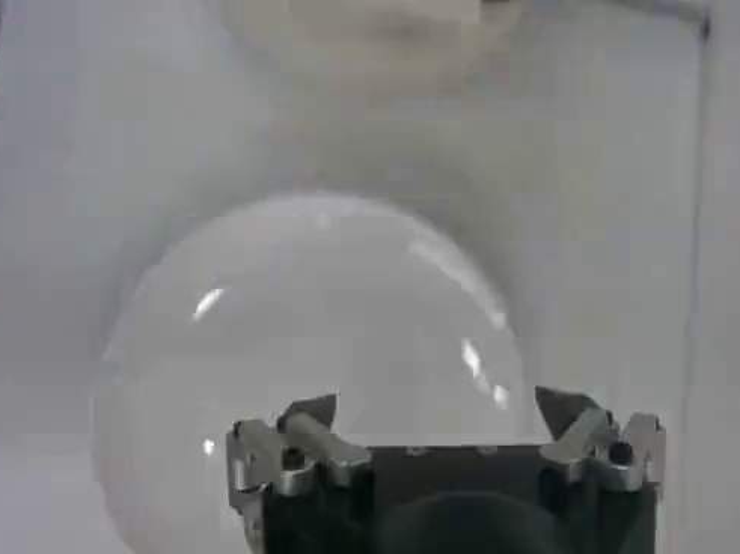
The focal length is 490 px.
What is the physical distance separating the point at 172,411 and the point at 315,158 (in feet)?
0.72

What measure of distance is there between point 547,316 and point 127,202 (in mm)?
349

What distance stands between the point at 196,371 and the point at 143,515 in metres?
0.10

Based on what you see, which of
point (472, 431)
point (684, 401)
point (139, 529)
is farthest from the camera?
point (684, 401)

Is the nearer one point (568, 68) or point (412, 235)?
point (412, 235)

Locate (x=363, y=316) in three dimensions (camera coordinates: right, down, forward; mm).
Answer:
(-4, 32, 394)

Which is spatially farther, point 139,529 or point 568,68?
point 568,68

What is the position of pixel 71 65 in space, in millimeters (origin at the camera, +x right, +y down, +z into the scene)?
(-215, -153, 377)

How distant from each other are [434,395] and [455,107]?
0.24 metres

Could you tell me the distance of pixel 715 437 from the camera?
402 millimetres

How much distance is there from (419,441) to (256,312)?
0.541ft

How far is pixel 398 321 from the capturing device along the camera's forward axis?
15.62 inches

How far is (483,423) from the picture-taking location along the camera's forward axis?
1.319ft

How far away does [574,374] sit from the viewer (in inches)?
16.65

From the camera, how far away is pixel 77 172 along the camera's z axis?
0.37 meters

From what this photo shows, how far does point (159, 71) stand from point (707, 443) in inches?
21.81

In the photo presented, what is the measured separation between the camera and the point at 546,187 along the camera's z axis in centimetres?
43.0

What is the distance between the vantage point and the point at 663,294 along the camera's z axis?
44.2 centimetres

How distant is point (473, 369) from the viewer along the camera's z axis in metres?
0.40

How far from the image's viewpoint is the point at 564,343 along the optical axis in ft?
1.39

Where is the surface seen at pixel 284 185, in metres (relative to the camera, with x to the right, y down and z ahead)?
(-0.066, -0.071, 0.394)

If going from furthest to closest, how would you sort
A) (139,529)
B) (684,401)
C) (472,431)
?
(684,401), (472,431), (139,529)
